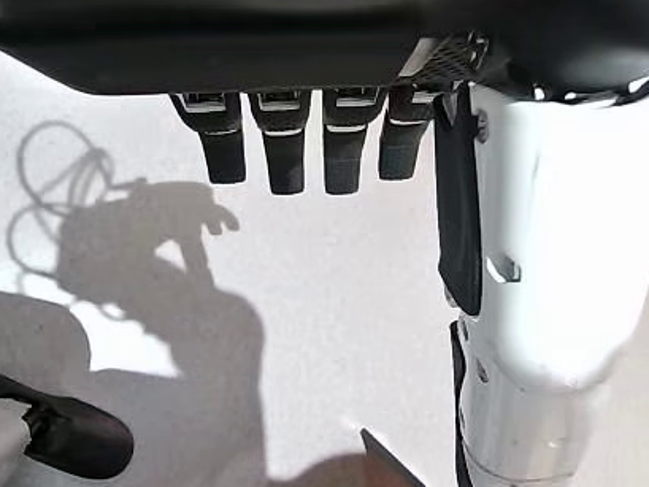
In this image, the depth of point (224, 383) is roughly 622 mm.
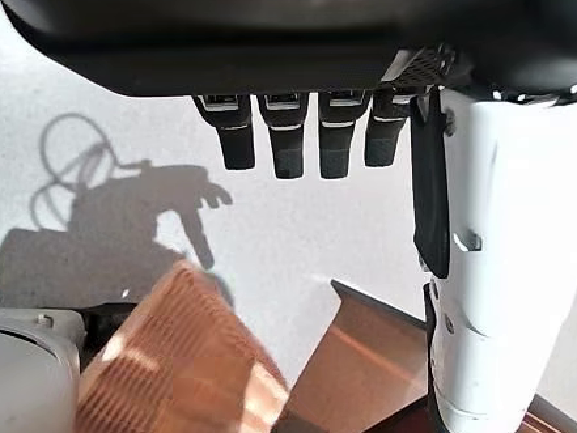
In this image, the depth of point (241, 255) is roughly 692 mm.
